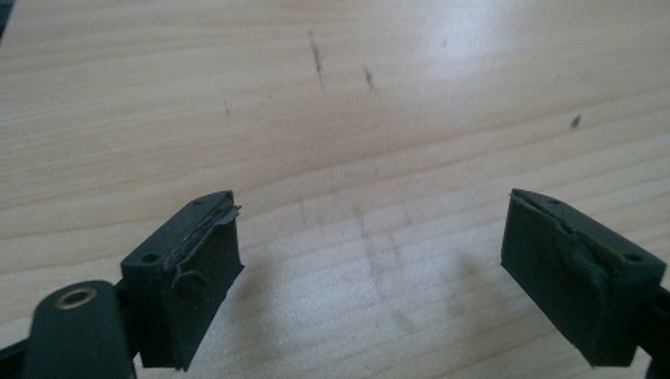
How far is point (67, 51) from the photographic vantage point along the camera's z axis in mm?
166

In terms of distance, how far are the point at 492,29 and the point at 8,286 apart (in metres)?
0.22

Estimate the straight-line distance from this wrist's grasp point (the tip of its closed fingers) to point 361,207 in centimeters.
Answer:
0.9

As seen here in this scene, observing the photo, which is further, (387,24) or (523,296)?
(387,24)

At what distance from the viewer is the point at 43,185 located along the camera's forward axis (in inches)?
5.05

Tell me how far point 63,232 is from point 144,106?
60 mm

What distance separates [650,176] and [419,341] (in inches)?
4.34

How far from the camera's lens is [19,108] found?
0.15m

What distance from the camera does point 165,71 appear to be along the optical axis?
0.16 metres

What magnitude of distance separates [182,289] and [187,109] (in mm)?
101

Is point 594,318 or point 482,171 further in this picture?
point 482,171

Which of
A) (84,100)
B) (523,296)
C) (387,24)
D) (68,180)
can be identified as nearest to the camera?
(523,296)

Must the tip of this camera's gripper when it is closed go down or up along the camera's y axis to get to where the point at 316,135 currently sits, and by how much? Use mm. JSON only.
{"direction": "up", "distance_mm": 30}

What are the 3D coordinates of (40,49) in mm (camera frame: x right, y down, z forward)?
(-144, -68, 166)

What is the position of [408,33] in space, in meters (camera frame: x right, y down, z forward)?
(0.036, -0.078, 0.170)

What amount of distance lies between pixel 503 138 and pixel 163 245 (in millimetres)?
128

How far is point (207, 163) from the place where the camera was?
0.13 m

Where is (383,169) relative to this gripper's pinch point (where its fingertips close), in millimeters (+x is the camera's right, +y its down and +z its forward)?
(9, -15, 17)

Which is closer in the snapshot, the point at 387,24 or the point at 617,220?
the point at 617,220

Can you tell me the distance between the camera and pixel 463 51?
0.16 meters

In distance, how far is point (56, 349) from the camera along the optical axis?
50 millimetres

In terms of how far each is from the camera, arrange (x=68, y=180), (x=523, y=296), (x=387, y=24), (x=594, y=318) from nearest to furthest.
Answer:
(x=594, y=318) → (x=523, y=296) → (x=68, y=180) → (x=387, y=24)

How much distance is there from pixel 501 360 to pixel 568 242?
0.153 feet

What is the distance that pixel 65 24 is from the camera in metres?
0.18

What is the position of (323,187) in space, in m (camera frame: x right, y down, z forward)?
(-0.005, -0.001, 0.127)

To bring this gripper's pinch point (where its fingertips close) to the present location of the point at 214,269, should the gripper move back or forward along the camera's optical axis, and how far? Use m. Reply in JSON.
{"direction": "back", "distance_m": 0.034}

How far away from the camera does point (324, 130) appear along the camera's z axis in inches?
5.52
